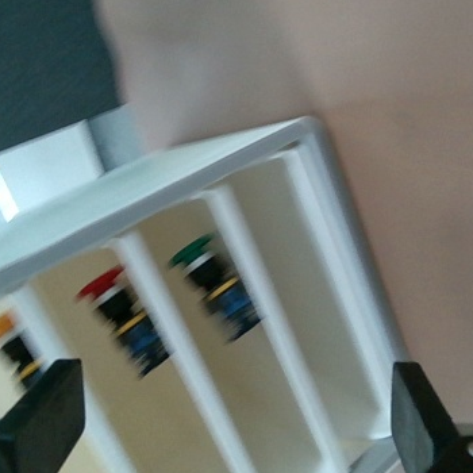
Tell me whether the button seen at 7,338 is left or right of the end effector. left
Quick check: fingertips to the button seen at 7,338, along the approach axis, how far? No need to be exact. 17 cm
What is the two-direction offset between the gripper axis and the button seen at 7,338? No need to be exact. 16 cm to the left and 5 cm down
